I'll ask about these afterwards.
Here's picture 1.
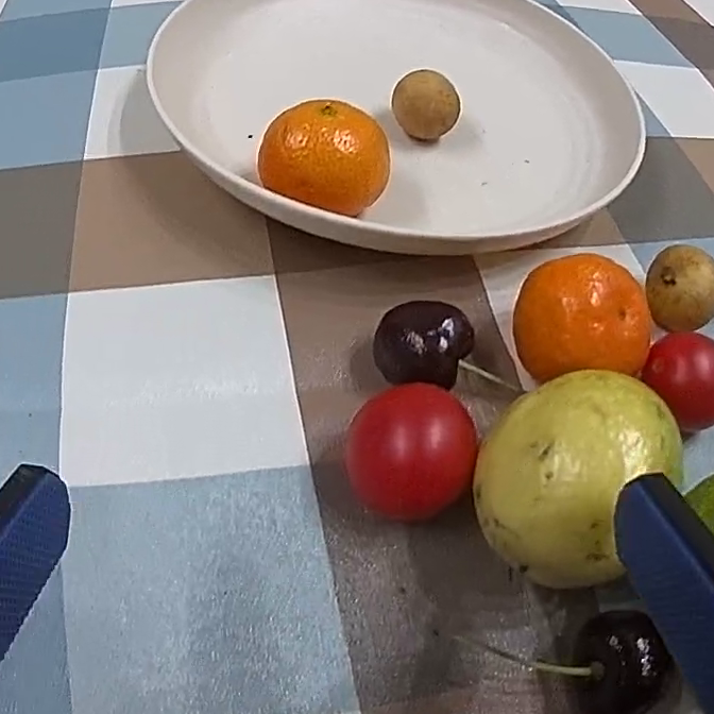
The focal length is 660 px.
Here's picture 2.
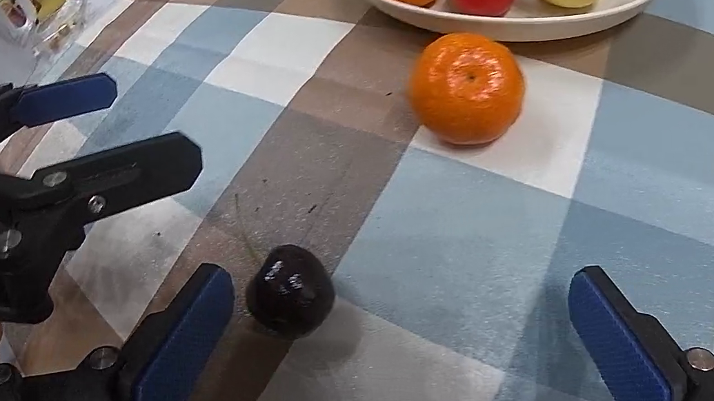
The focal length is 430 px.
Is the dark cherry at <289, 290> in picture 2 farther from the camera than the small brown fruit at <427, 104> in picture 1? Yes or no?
No

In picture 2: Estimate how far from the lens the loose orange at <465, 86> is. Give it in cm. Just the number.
17

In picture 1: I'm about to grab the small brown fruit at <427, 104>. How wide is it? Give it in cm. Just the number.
3

